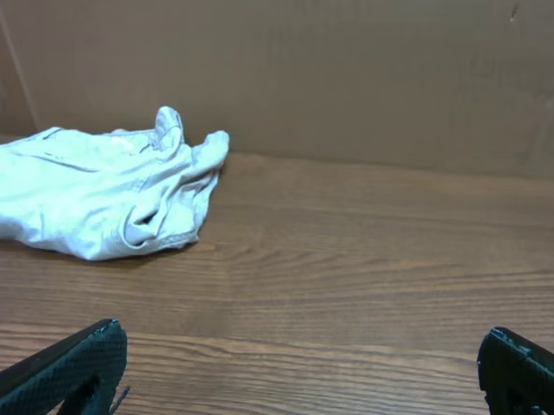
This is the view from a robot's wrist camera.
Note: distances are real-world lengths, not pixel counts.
Q: I want to know how far the spot at pixel x=347, y=111 is from the spot at pixel x=27, y=142.
A: The segment joining the spot at pixel x=347, y=111 and the spot at pixel x=27, y=142 has a length of 17.6 inches.
Q: Please tell me the depth of the spot at pixel x=199, y=301 as seen from the camera.
A: The spot at pixel x=199, y=301 appears at a camera distance of 13.2 inches.
Q: I'm trying to tell which is farther from the camera, the spot at pixel x=16, y=108 or the spot at pixel x=457, y=100.
A: In this photo, of the spot at pixel x=16, y=108 and the spot at pixel x=457, y=100, the more distant one is the spot at pixel x=16, y=108.
Q: For the log: distance between the spot at pixel x=16, y=108 and the spot at pixel x=283, y=325?
A: The distance from the spot at pixel x=16, y=108 to the spot at pixel x=283, y=325 is 23.2 inches.
